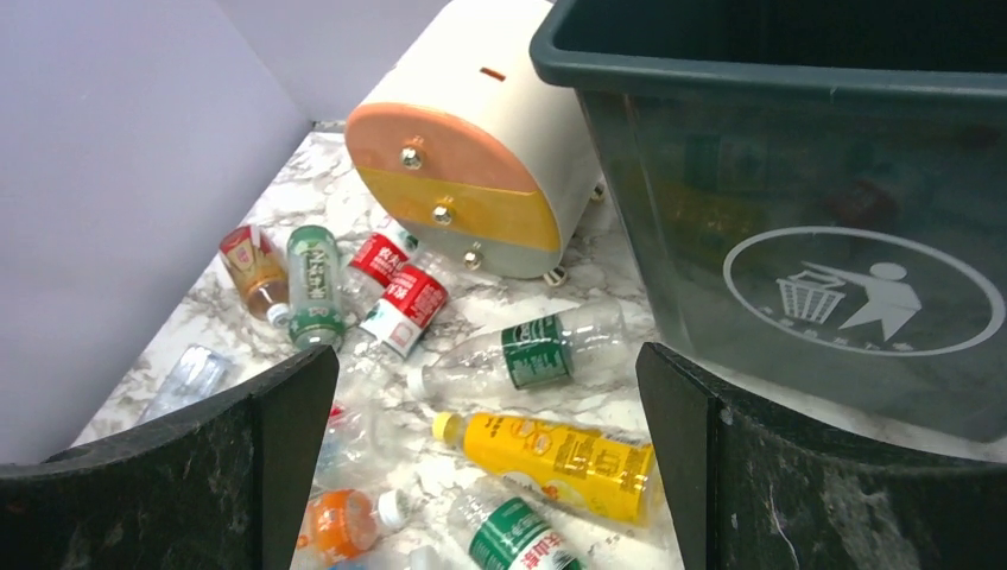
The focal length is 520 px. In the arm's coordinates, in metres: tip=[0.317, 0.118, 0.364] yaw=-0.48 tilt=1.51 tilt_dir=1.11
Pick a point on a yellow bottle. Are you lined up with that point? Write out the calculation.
Yellow bottle: pixel (582, 466)
Going straight down, the gripper lands at: (634, 547)
Error right in the image ~ -0.024 m
Error up in the image ~ 0.048 m
Image right, in the arm's axes = (cos(yaw), sin(yaw)) = (cos(-0.48), sin(-0.48)) = (0.887, -0.462)
Image up, in the arm's axes = (-sin(yaw), cos(yaw)) = (0.462, 0.887)
Move = error right * image right + error up * image up = -0.024 * (0.887, -0.462) + 0.048 * (0.462, 0.887) = (0.001, 0.054) m
Target = tip + move = (0.317, 0.118) + (0.001, 0.054) = (0.318, 0.172) m
Length of the move = sqrt(0.001**2 + 0.054**2) = 0.054 m
Lined up (within 0.02 m)? 0.054 >= 0.02, so no
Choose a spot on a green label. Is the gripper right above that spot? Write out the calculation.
Green label: pixel (533, 343)
Going straight down, the gripper lands at: (634, 547)
Error right in the image ~ -0.059 m
Error up in the image ~ 0.168 m
Image right, in the arm's axes = (cos(yaw), sin(yaw)) = (cos(-0.48), sin(-0.48)) = (0.887, -0.462)
Image up, in the arm's axes = (-sin(yaw), cos(yaw)) = (0.462, 0.887)
Move = error right * image right + error up * image up = -0.059 * (0.887, -0.462) + 0.168 * (0.462, 0.887) = (0.025, 0.176) m
Target = tip + move = (0.317, 0.118) + (0.025, 0.176) = (0.342, 0.294) m
Length of the move = sqrt(0.025**2 + 0.176**2) = 0.178 m
Lined up (within 0.02 m)? 0.178 >= 0.02, so no
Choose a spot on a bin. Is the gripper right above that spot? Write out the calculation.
Bin: pixel (798, 119)
Going straight down, the gripper lands at: (634, 547)
Error right in the image ~ 0.118 m
Error up in the image ~ 0.095 m
Image right, in the arm's axes = (cos(yaw), sin(yaw)) = (cos(-0.48), sin(-0.48)) = (0.887, -0.462)
Image up, in the arm's axes = (-sin(yaw), cos(yaw)) = (0.462, 0.887)
Move = error right * image right + error up * image up = 0.118 * (0.887, -0.462) + 0.095 * (0.462, 0.887) = (0.149, 0.030) m
Target = tip + move = (0.317, 0.118) + (0.149, 0.030) = (0.466, 0.148) m
Length of the move = sqrt(0.149**2 + 0.030**2) = 0.152 m
Lined up (within 0.02 m)? 0.152 >= 0.02, so no
